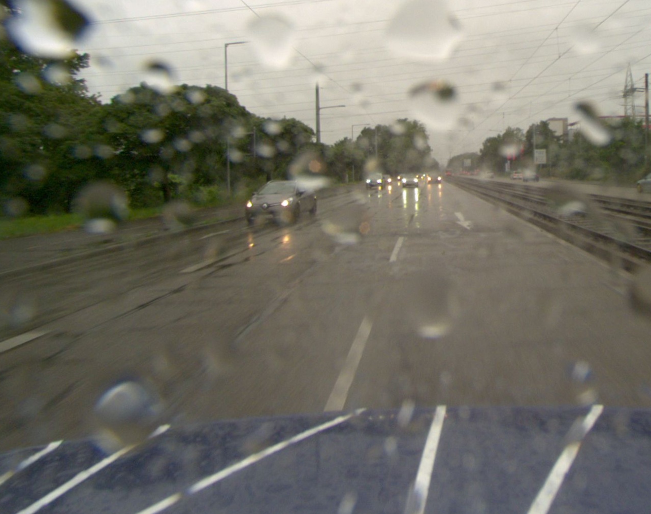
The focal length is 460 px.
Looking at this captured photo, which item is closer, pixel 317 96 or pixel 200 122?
pixel 200 122

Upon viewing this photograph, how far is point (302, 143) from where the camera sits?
33.5m

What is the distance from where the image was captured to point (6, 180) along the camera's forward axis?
27.0 m

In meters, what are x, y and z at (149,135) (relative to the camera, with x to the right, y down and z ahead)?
(-6.65, -4.94, 19.99)

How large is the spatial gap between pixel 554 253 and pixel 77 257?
9.86 meters

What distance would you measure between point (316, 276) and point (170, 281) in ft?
7.96

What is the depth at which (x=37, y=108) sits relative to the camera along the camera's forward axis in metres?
24.7

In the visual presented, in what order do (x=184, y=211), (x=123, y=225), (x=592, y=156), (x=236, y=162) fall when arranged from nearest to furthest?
(x=123, y=225)
(x=184, y=211)
(x=236, y=162)
(x=592, y=156)

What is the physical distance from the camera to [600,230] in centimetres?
1213

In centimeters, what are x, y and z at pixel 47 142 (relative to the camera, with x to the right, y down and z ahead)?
(-1157, -521, 2319)

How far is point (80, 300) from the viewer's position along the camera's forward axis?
792cm

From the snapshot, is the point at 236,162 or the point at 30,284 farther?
the point at 236,162

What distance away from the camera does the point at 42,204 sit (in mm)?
26336

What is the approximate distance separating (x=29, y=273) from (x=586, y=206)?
60.9 ft

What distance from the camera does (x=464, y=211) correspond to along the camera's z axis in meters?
18.1

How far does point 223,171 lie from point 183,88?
10268 millimetres

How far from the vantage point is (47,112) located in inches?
960

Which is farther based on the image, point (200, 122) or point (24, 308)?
point (200, 122)

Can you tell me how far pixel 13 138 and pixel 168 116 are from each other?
4.83 meters

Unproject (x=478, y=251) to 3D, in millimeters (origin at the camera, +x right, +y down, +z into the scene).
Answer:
(3199, -75, 9301)

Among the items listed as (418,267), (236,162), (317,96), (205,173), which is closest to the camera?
(418,267)

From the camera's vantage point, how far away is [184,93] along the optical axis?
21.1 m

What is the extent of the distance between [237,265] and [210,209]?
14141 millimetres
